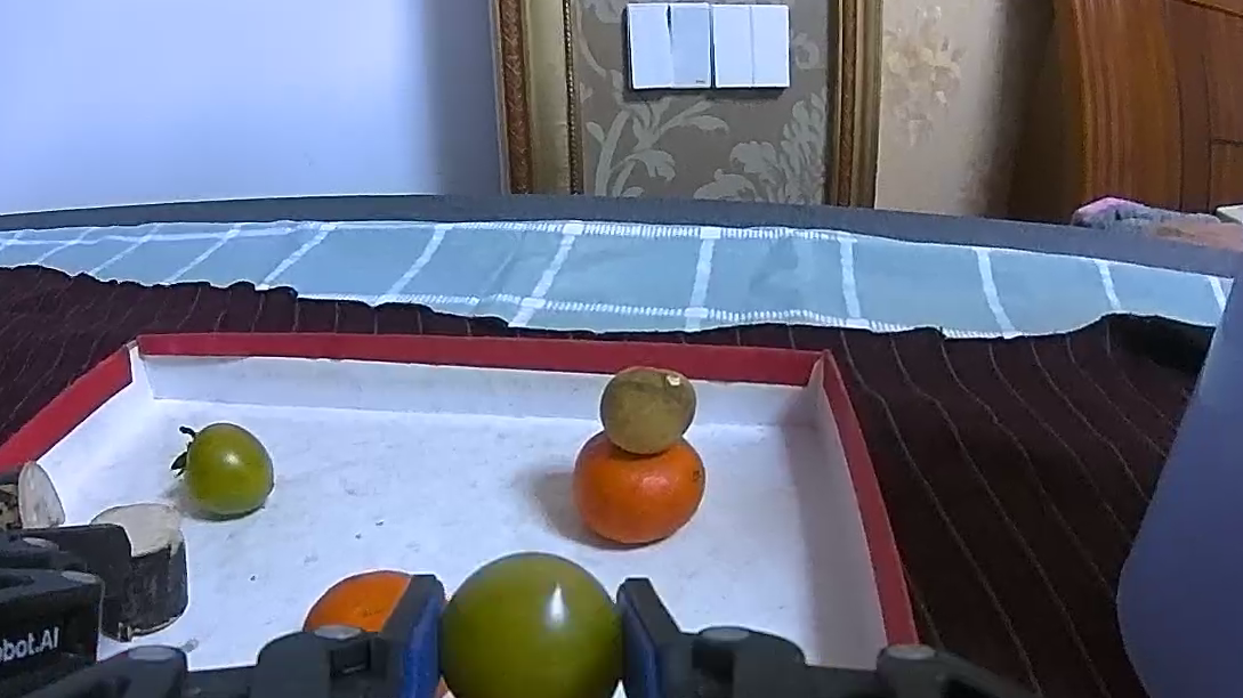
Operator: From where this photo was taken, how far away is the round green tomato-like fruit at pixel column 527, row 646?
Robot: 0.122 m
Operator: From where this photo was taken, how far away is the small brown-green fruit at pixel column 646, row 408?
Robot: 0.262 m
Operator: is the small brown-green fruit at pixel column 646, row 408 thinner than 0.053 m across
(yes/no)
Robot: Yes
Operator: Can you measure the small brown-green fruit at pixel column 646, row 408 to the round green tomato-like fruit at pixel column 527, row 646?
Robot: 0.148 m
